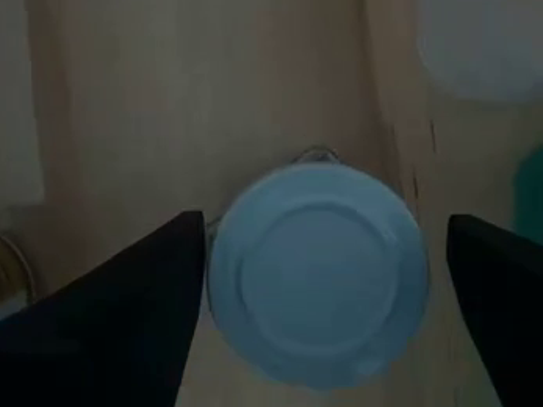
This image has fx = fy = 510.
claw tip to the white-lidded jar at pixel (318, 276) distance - 1.7 cm
